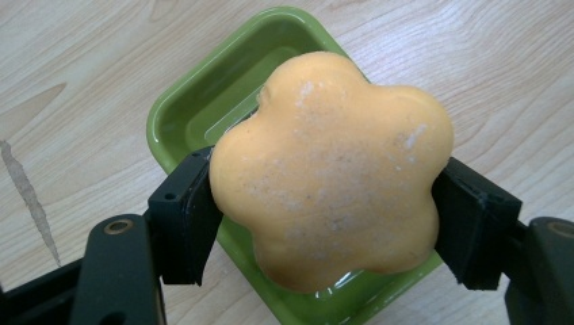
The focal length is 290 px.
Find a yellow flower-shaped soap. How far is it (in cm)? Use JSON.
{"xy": [325, 167], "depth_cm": 6.9}
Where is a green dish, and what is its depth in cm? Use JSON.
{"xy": [210, 99], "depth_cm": 14.3}
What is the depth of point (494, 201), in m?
0.066
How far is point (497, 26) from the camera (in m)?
0.148
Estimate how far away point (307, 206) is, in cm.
7.1
